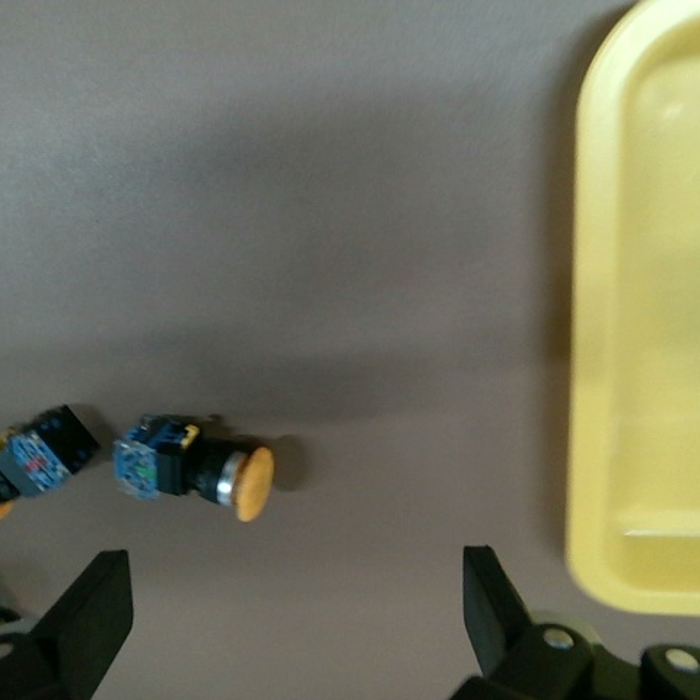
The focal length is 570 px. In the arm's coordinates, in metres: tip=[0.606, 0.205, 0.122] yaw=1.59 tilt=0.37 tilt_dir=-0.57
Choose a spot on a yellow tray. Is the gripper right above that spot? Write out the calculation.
Yellow tray: at (681, 308)
Spot straight below the gripper: (361, 374)
Offset right in the image ~ 0.134 m
Offset up in the image ~ 0.041 m
Image right, in the arm's axes = (cos(yaw), sin(yaw)) = (cos(1.59), sin(1.59)) = (-0.019, 1.000)
Image up, in the arm's axes = (-sin(yaw), cos(yaw)) = (-1.000, -0.019)
Move = offset right * image right + offset up * image up = 0.134 * (-0.019, 1.000) + 0.041 * (-1.000, -0.019) = (-0.044, 0.133) m
Target = tip + move = (0.606, 0.205) + (-0.044, 0.133) = (0.562, 0.338) m
Length of the move = sqrt((-0.044)**2 + 0.133**2) = 0.140 m
Lined up (within 0.02 m)? 0.140 >= 0.02, so no
